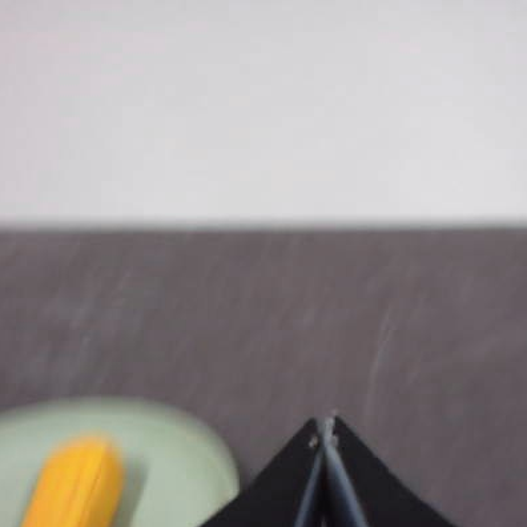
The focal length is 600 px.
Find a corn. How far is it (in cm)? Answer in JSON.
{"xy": [76, 497], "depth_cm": 29.7}
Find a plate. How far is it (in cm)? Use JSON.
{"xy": [175, 459], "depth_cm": 36.5}
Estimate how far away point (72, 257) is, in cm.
69.8
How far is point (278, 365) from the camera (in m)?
0.485
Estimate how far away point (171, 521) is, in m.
0.330
